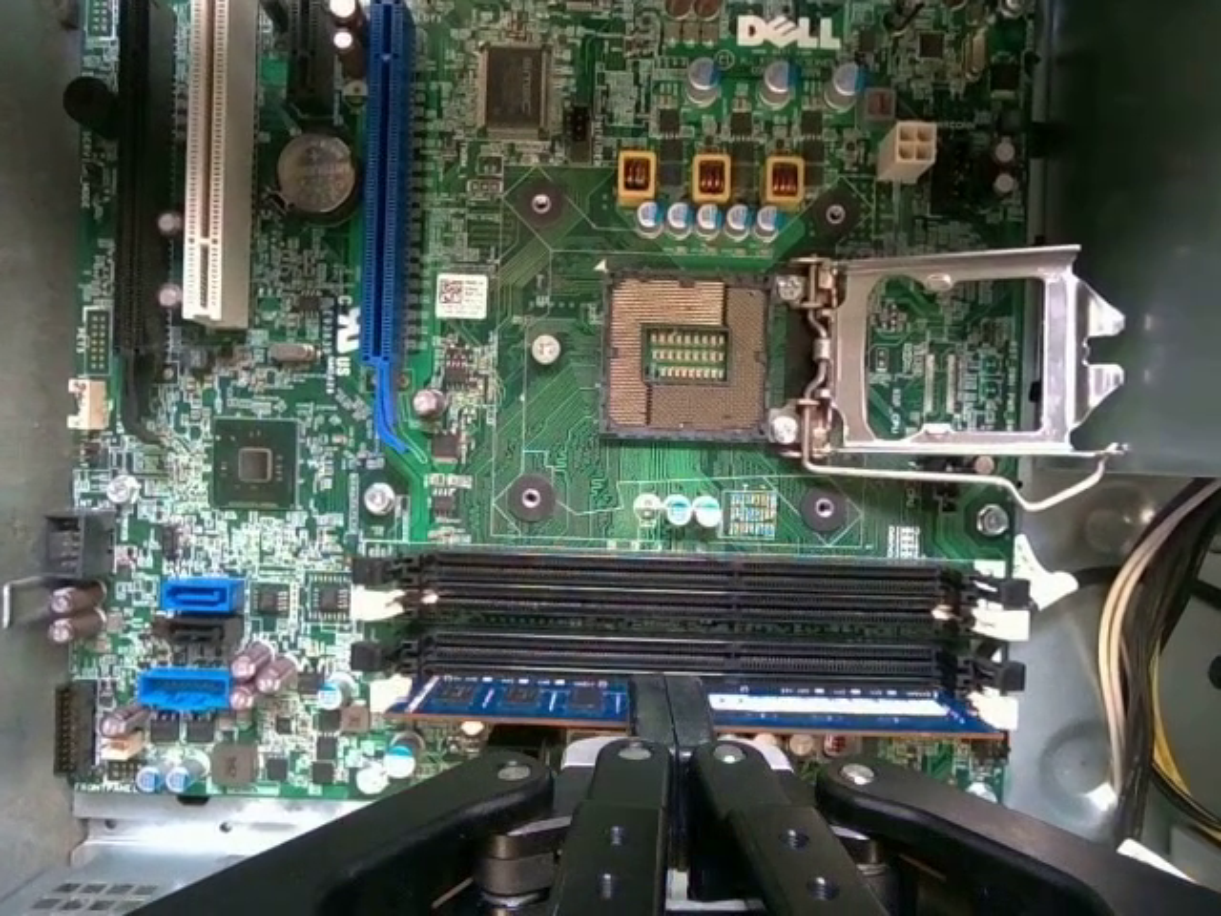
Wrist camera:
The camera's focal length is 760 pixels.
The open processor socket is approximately 0.040 meters in width.
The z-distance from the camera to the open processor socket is 0.192 meters.
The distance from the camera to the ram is 0.177 meters.
